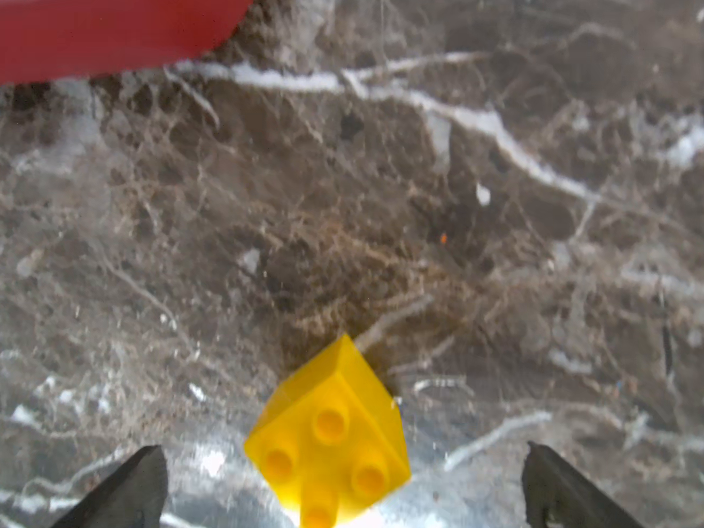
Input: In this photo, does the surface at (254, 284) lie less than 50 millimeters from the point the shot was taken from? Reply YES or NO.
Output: NO.
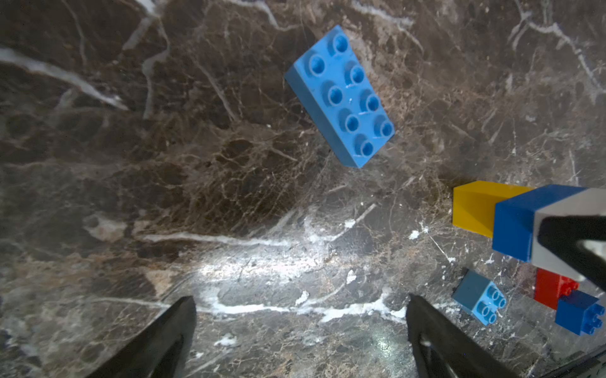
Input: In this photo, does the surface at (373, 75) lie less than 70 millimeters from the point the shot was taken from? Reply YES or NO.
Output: NO.
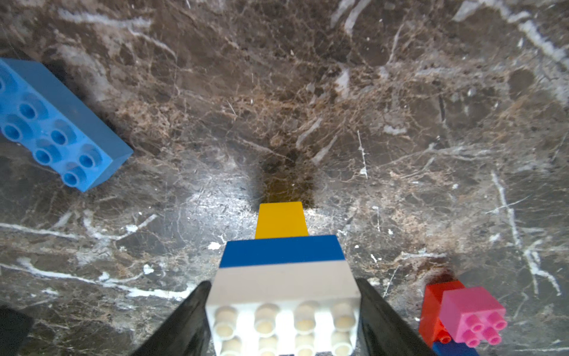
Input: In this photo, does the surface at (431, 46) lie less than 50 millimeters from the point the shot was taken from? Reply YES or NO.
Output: NO.
